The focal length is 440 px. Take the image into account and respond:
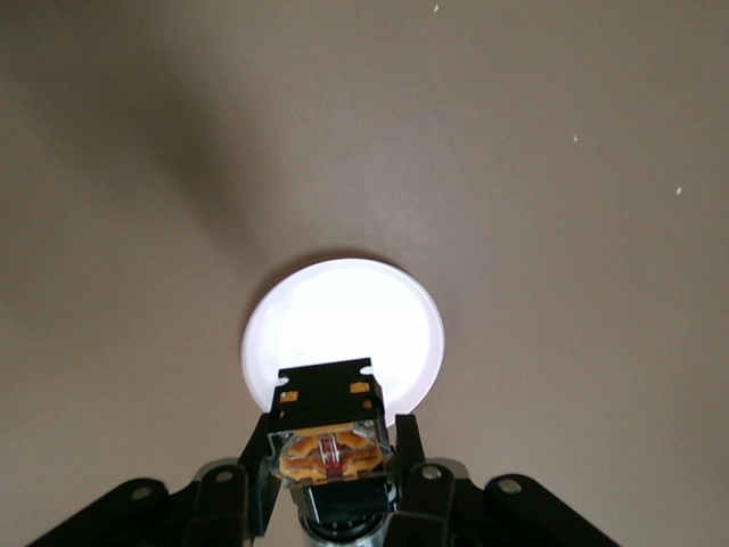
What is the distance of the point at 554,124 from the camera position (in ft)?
1.274

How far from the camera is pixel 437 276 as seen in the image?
41.5cm

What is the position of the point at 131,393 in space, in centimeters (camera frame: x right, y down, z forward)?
(-21.6, 10.9, 40.1)

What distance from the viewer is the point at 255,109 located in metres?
0.346

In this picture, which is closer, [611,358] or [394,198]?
[394,198]

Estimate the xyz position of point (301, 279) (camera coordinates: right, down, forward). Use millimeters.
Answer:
(-57, 4, 385)

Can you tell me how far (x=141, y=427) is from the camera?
16.28 inches

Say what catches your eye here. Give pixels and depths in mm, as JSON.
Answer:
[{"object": "orange switch", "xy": [328, 438], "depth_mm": 123}, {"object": "plate", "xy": [343, 325], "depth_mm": 410}]

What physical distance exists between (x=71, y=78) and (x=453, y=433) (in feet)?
1.537

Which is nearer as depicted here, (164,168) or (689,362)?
(164,168)

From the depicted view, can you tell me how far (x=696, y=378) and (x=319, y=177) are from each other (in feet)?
1.601

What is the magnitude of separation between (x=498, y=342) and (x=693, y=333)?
0.232m

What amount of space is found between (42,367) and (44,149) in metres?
0.187

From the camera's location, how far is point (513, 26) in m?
0.358

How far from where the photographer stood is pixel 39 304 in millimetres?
364

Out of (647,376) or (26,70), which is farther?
(647,376)

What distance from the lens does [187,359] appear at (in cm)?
40.0

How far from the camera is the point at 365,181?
37.7cm
